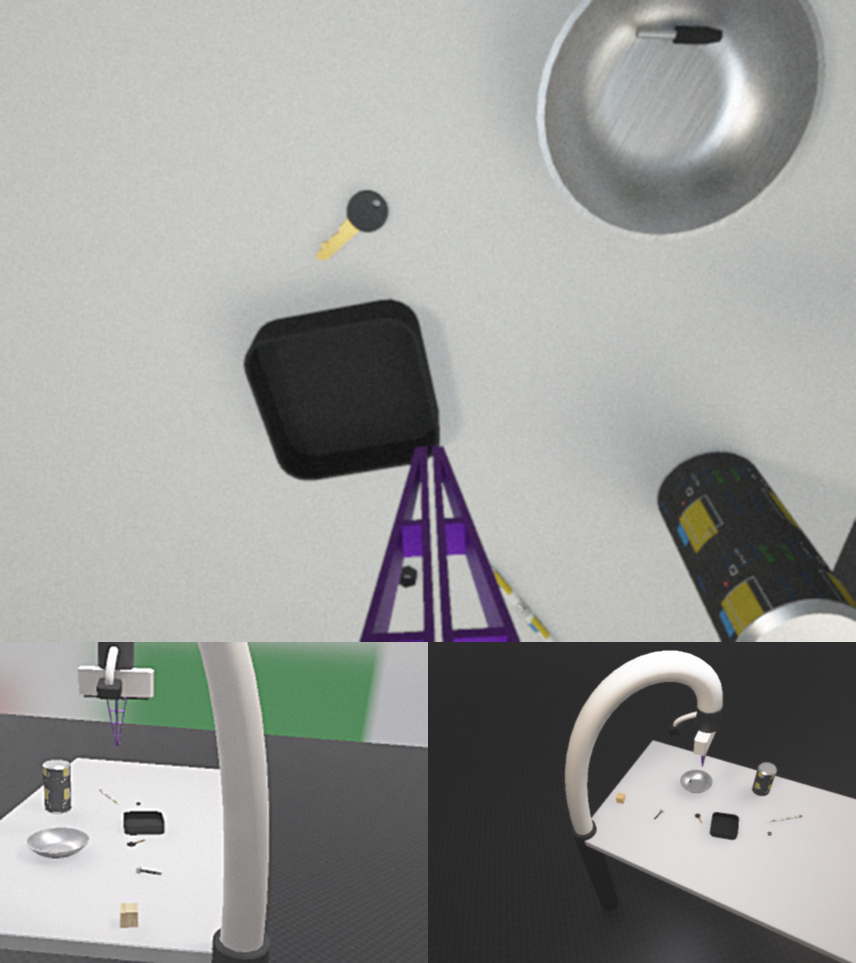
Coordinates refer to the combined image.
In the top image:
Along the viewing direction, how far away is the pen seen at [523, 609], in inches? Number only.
18.0
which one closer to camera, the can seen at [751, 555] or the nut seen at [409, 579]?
can
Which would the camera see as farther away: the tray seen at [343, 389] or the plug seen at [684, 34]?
tray
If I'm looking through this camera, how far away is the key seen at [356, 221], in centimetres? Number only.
34.3
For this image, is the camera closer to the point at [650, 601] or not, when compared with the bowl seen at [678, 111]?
no
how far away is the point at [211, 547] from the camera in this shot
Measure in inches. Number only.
17.4
